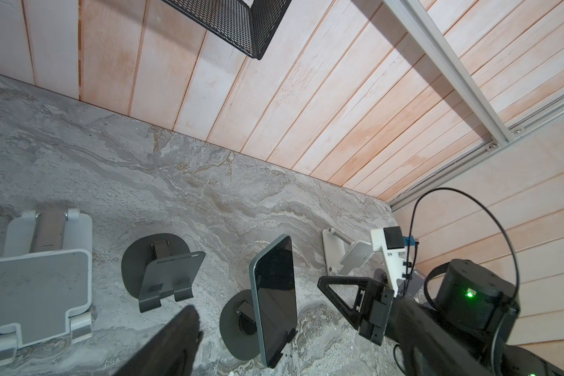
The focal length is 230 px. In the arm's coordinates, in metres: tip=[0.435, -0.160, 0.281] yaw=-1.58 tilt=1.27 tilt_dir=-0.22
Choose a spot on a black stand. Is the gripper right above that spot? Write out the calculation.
Black stand: at (160, 265)
Where the gripper would land: (160, 375)
Gap right in the image ≈ -0.047 m
Gap up in the image ≈ 0.077 m
Image right, in the arm's axes = (cos(yaw), sin(yaw)) = (cos(-1.58), sin(-1.58)) = (-0.009, -1.000)
Image up, in the arm's axes = (-sin(yaw), cos(yaw)) = (1.000, -0.009)
Move = gap right · image right + gap up · image up = -0.047 · (-0.009, -1.000) + 0.077 · (1.000, -0.009) = (0.077, 0.046) m
New position = tip + move = (0.435, -0.160) + (0.077, 0.046) = (0.512, -0.114) m
Distance to move = √(0.077² + 0.046²) = 0.090 m
Lined up (within 0.02 m)? 0.090 ≥ 0.02, so no
